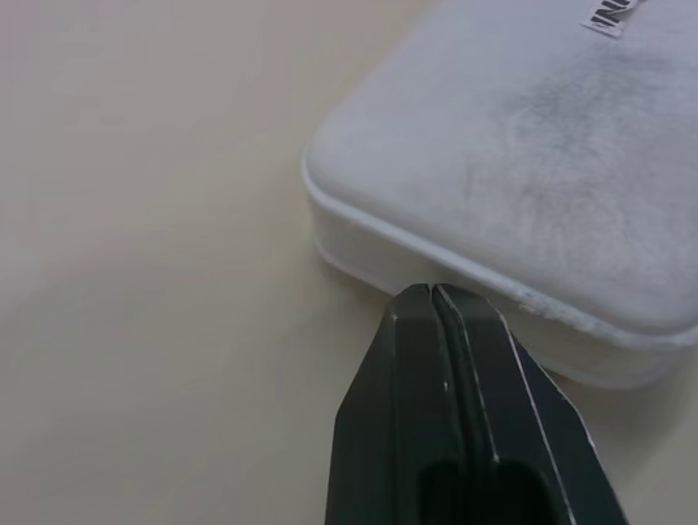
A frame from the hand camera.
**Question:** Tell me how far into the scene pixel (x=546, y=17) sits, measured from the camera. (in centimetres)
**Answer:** 12.0 cm.

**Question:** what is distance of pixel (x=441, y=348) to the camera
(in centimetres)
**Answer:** 6.8 cm.

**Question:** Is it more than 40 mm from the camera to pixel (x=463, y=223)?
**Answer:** Yep.

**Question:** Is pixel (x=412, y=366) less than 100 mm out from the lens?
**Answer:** Yep.

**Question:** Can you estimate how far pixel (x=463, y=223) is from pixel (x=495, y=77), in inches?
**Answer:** 1.6 in.

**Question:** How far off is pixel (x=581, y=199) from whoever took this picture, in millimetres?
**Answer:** 92 mm.

